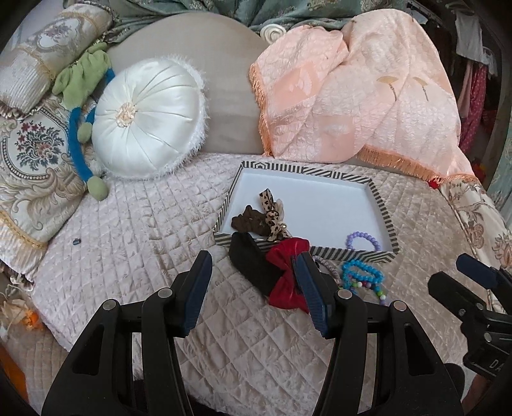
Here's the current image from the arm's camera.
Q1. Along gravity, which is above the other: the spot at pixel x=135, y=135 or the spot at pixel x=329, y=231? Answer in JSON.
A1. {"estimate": "spot at pixel x=135, y=135"}

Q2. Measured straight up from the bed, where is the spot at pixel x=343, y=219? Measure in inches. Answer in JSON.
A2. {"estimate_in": 0.0}

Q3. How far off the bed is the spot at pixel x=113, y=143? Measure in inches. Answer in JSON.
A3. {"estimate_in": 4.7}

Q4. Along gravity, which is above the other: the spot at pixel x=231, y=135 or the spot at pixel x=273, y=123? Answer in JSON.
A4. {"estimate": "spot at pixel x=273, y=123"}

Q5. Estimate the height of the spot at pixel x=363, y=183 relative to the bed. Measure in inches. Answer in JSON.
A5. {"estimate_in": 0.8}

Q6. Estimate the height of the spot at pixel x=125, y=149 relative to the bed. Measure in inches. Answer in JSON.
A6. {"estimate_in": 4.0}

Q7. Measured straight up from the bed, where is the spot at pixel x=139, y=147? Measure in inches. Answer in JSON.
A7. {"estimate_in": 3.9}

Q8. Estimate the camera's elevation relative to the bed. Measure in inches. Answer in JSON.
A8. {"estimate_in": 10.7}

